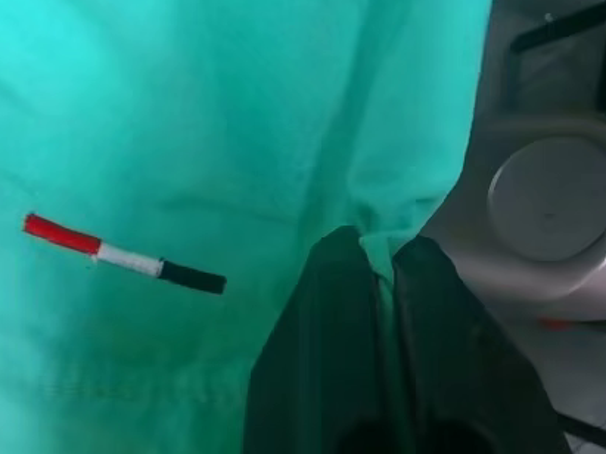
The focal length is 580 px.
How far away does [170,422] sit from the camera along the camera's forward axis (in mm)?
99

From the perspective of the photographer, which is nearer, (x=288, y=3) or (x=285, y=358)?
(x=285, y=358)

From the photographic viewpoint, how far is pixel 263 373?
0.068m

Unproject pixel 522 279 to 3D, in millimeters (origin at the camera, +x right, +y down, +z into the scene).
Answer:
(98, 23, 258)

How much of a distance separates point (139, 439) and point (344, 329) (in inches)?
1.96

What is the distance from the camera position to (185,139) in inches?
4.01

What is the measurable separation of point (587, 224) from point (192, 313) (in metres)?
0.199

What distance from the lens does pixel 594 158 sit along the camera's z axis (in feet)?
0.802

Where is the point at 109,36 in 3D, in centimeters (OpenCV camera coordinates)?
(-3.3, -3.3, 9.9)

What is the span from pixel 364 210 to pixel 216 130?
0.103ft

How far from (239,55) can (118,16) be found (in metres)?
0.021

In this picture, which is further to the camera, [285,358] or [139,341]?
[139,341]

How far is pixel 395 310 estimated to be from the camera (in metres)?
0.074

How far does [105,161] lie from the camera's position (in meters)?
0.101

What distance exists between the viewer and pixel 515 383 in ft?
0.212

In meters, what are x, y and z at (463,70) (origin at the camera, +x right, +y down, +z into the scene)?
(0.024, -0.024, 0.086)

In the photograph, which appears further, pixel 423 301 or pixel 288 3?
pixel 288 3

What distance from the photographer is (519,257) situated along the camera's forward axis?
0.841 feet

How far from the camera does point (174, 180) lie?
102mm

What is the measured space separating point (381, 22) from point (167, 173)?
4.4 centimetres
